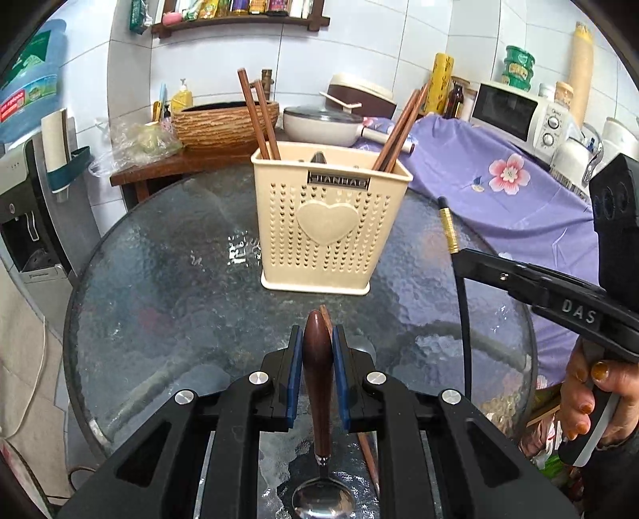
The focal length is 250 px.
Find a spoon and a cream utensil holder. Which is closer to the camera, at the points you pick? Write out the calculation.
Spoon: pixel (317, 383), depth: about 11.7 cm
Cream utensil holder: pixel (331, 217), depth: about 22.3 cm
Comparison: 11.7 < 22.3
Closer: spoon
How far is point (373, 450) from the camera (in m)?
0.163
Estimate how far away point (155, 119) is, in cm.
73.7
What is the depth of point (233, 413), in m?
0.060
